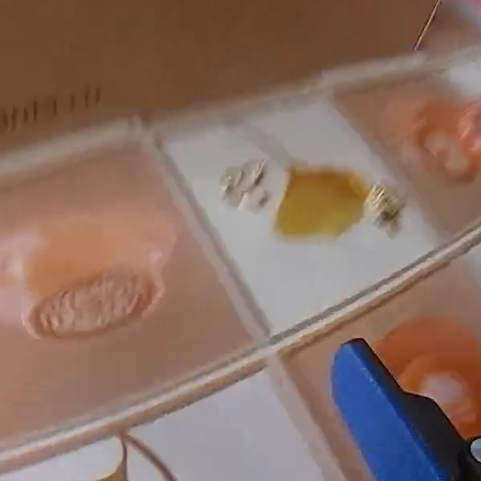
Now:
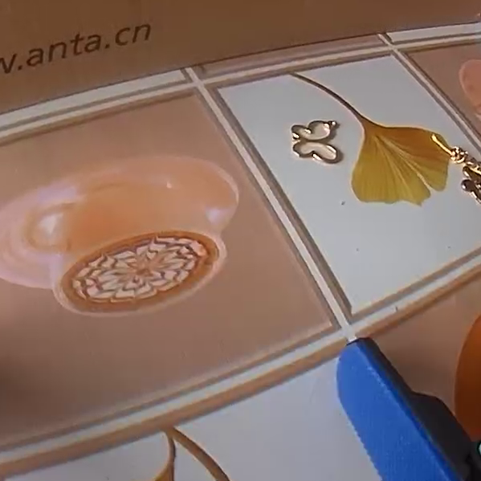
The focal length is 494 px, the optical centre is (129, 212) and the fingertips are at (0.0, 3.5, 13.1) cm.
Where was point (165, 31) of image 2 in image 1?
[112, 95]
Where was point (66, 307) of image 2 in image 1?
[34, 338]
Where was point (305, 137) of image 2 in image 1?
[236, 182]
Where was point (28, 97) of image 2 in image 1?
out of view
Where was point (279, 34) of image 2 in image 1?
[217, 85]
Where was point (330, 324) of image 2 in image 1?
[253, 345]
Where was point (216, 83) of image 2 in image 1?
[160, 133]
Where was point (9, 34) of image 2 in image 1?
out of view
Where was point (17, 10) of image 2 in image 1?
out of view
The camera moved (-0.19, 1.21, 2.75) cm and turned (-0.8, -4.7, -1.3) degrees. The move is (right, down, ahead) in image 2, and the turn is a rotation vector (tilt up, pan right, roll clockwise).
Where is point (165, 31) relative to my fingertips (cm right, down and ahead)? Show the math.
In image 1: (112, 95)
Lens distortion: too large to triangulate
Depth ≈ 15.5 cm
Right of the camera ≈ 1.2 cm
Down from the camera ≈ -5.9 cm
From the fingertips = (right, down, depth) − fingertips = (1.2, -5.9, 15.5) − (0.0, 3.5, 13.1) = (1.2, -9.4, 2.4) cm
Between the fingers? no
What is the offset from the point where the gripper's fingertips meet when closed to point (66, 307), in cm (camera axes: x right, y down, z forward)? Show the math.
In image 1: (34, 338)
Lens distortion: too large to triangulate
Depth ≈ 12.1 cm
Right of the camera = (x − centre x) × depth / focal length = (66 − 129) × 12.1 / 494 = -1.5 cm
Down from the camera = (y − centre y) × depth / focal length = (307 − 212) × 12.1 / 494 = 2.3 cm
From the fingertips = (right, down, depth) − fingertips = (-1.5, 2.3, 12.1) − (0.0, 3.5, 13.1) = (-1.5, -1.2, -1.0) cm
Between the fingers? maybe
